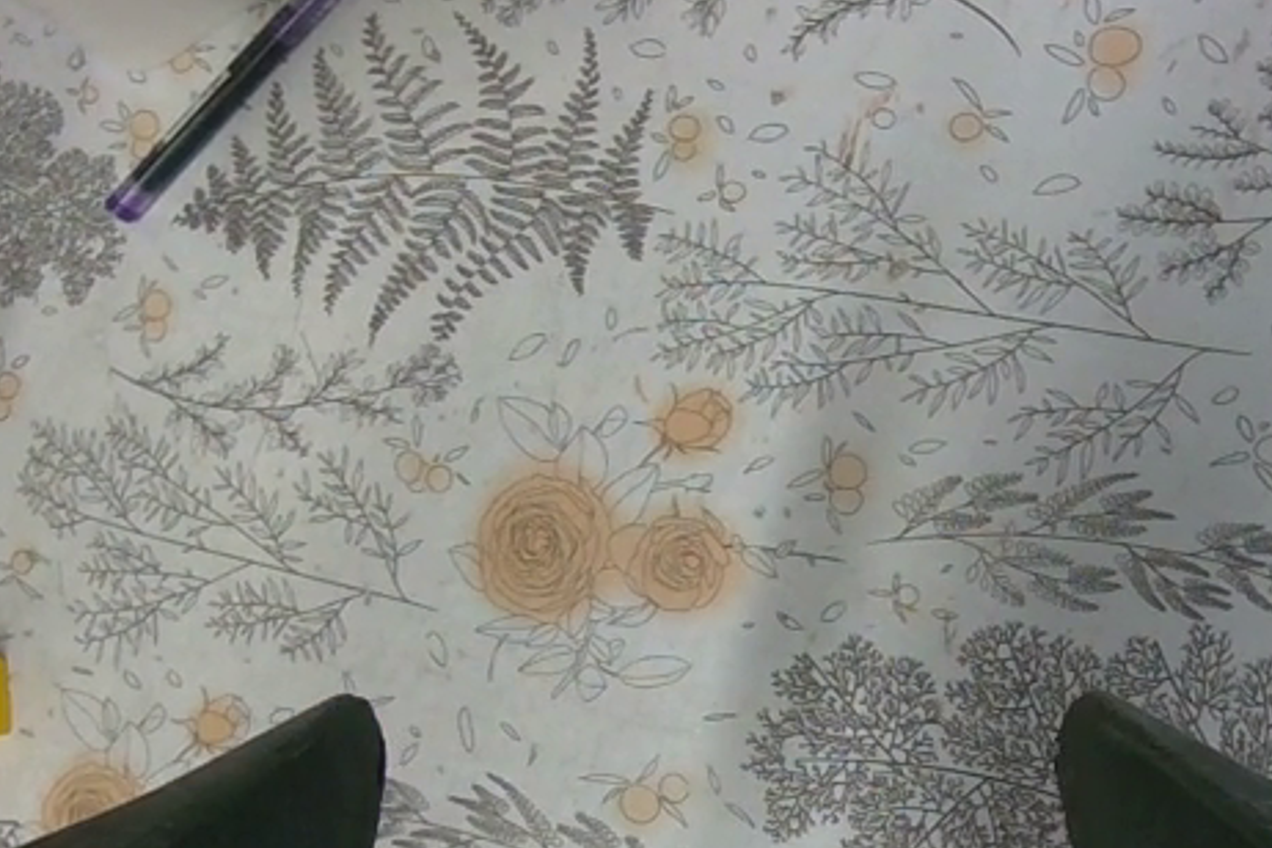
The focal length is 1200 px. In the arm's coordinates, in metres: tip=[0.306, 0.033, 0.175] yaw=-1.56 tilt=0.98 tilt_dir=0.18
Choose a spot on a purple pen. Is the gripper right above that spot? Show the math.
Purple pen: at (235, 78)
Where the gripper would land: (884, 693)
Offset right in the picture ≈ -0.193 m
Offset up in the picture ≈ 0.189 m
Picture right, in the arm's axes = (cos(yaw), sin(yaw)) = (cos(-1.56), sin(-1.56)) = (0.011, -1.000)
Picture up, in the arm's axes = (-sin(yaw), cos(yaw)) = (1.000, 0.011)
Move = offset right × picture right + offset up × picture up = -0.193 × (0.011, -1.000) + 0.189 × (1.000, 0.011) = (0.187, 0.195) m
Goal = tip + move = (0.306, 0.033) + (0.187, 0.195) = (0.493, 0.228) m
Length of the move = √(0.187² + 0.195²) = 0.270 m
Lined up (within 0.02 m)? 0.270 ≥ 0.02, so no
